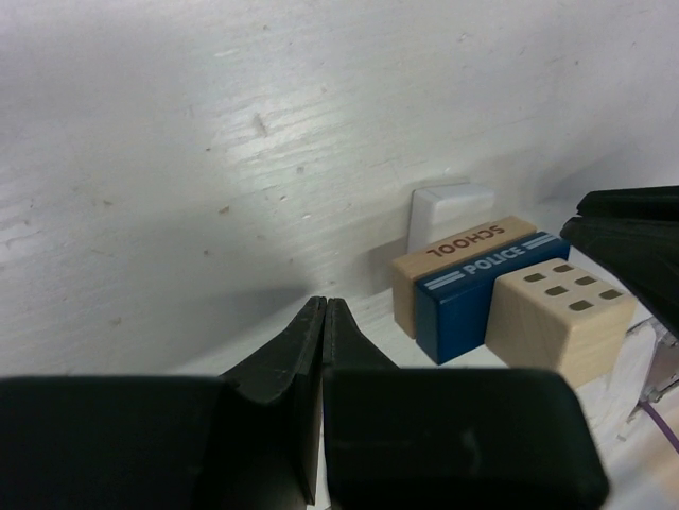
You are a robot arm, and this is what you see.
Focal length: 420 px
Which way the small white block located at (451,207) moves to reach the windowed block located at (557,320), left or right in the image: right.
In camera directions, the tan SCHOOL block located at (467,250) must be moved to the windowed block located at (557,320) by 2 cm right, 2 cm down and 3 cm back.
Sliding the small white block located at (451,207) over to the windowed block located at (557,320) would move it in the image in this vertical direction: down.
